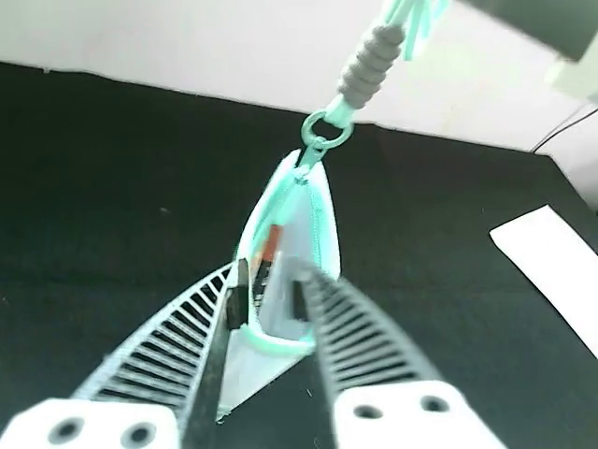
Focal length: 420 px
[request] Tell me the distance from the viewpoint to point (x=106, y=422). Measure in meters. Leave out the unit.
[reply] 0.071
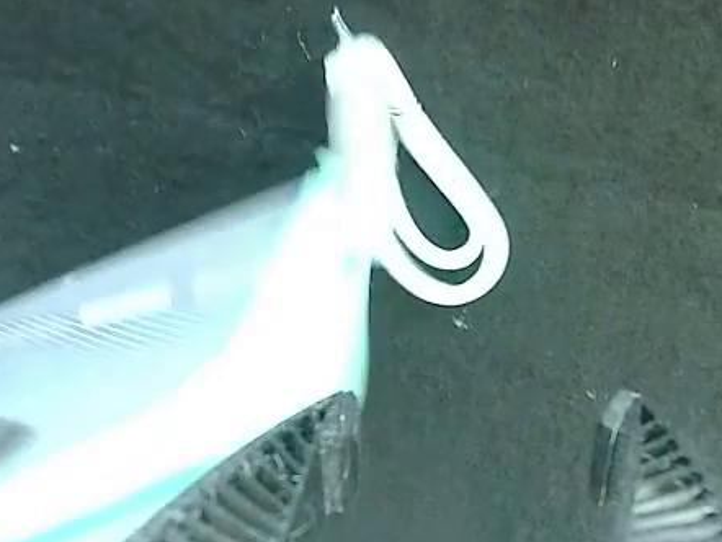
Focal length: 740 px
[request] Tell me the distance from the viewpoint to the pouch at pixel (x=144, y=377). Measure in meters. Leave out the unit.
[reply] 0.219
